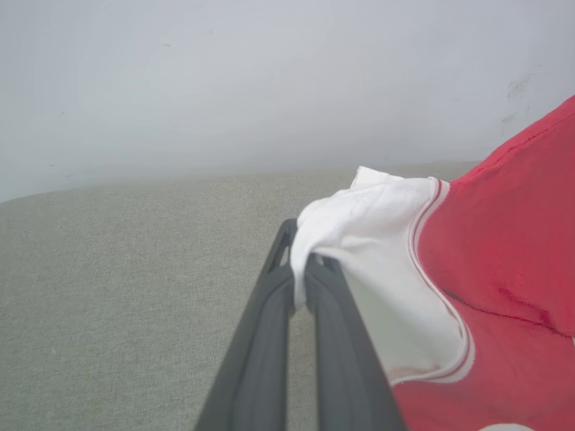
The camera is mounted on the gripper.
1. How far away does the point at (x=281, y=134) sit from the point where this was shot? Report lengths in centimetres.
66.7 centimetres.
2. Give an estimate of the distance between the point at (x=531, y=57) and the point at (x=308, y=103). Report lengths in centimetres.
57.1 centimetres.
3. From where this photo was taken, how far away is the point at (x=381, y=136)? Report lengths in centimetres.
71.7 centimetres.
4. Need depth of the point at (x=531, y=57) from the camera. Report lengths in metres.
0.638 metres.
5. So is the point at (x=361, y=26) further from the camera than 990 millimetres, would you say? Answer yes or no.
No.
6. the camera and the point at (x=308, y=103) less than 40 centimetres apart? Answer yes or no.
No.
